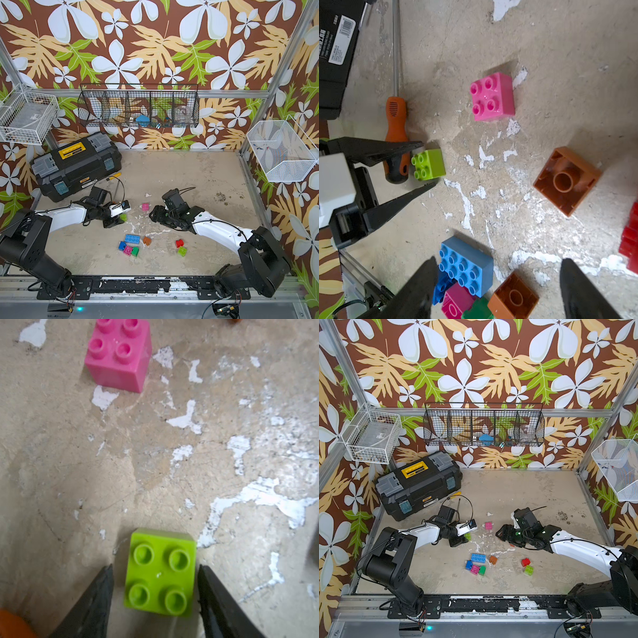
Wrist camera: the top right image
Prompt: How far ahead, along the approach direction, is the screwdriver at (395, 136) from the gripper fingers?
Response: 7.1 in

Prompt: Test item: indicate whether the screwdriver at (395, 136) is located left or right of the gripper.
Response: Left

